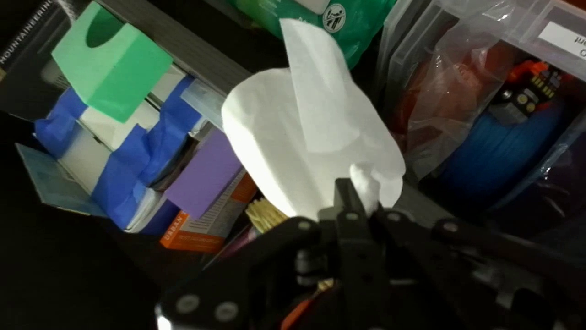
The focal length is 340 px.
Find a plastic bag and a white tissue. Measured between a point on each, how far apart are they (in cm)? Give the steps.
Plastic bag: pixel (456, 81), depth ≈ 32.5 cm
White tissue: pixel (306, 129), depth ≈ 20.0 cm
Gap in the image plane ≈ 16.2 cm
Depth gap = 32.5 − 20.0 = 12.5 cm
Total distance = √(gap in the image plane² + depth gap²) = √(16.2² + 12.5²) = 20.5 cm
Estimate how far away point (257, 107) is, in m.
0.20
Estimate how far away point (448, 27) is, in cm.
33.6
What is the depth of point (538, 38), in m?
0.30
